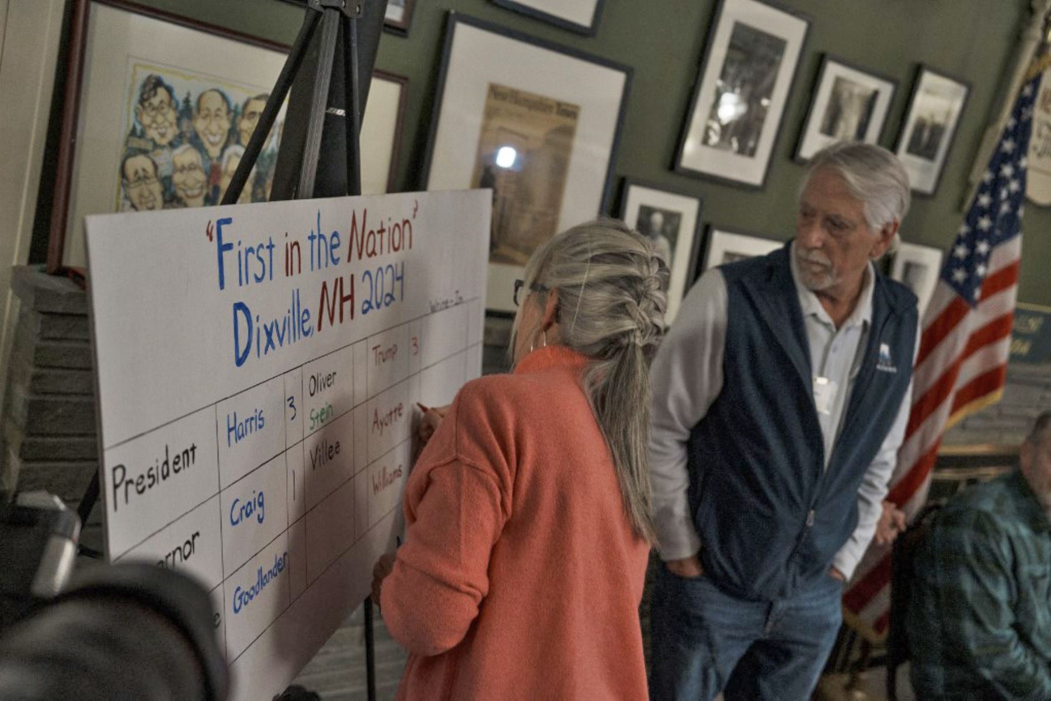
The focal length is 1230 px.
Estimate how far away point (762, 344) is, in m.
2.168
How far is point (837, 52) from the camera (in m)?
2.918
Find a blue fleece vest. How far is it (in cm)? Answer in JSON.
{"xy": [783, 435], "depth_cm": 217.3}
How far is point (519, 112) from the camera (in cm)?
242.8
